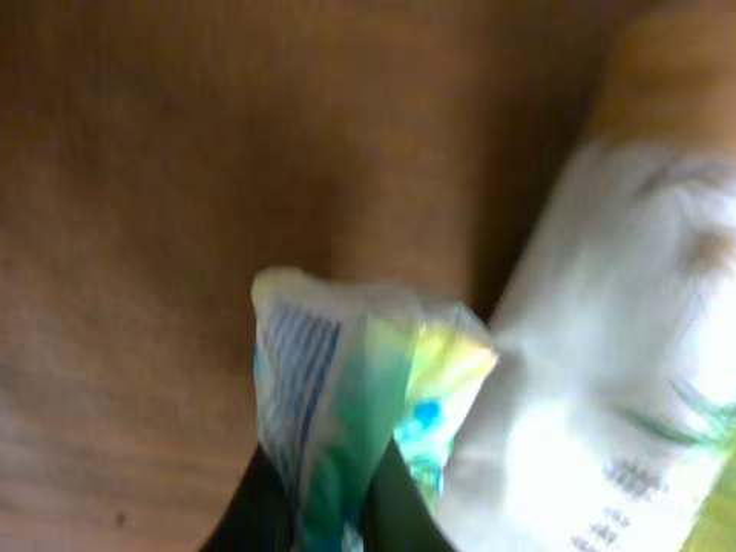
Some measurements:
Depth comparison between the surface at (x=735, y=198) and the surface at (x=174, y=400): which is farther?

the surface at (x=174, y=400)

For the log: distance between the surface at (x=735, y=198) and the surface at (x=74, y=313)?

roughly 165 millimeters

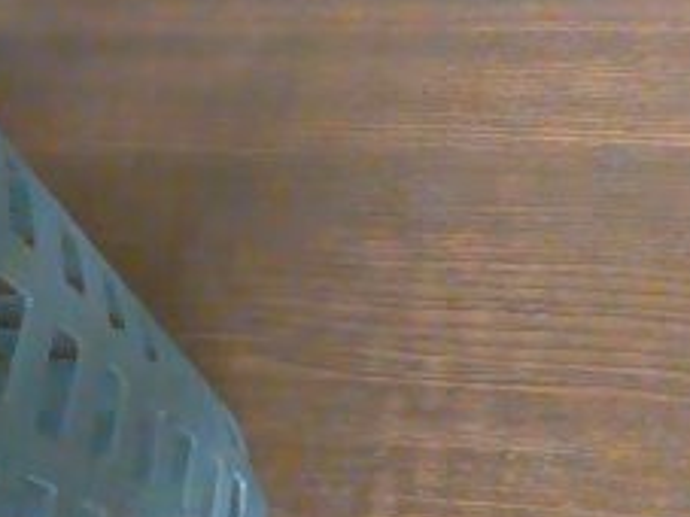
Depth comparison between the surface at (x=509, y=475) and the surface at (x=278, y=101): which is farther?

the surface at (x=278, y=101)

For the log: distance between the surface at (x=603, y=187) and the surface at (x=247, y=506)?

roughly 187 millimeters

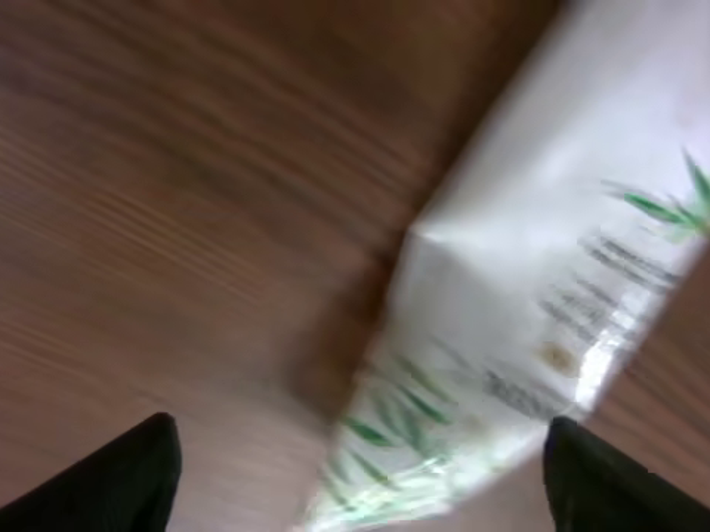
Depth comparison between the surface at (x=340, y=449) and the surface at (x=153, y=48): which is farther?

the surface at (x=340, y=449)

For the log: distance between the surface at (x=153, y=48) and the surface at (x=477, y=240)?

roughly 100 millimeters

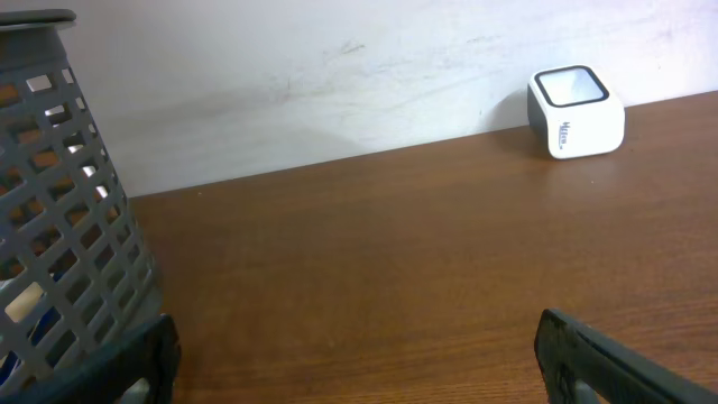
Depth comparison between the surface at (x=186, y=291) and the surface at (x=675, y=232): which is farther?

the surface at (x=186, y=291)

For the log: distance between the surface at (x=279, y=229) and the surface at (x=691, y=139)?

roughly 539 millimeters

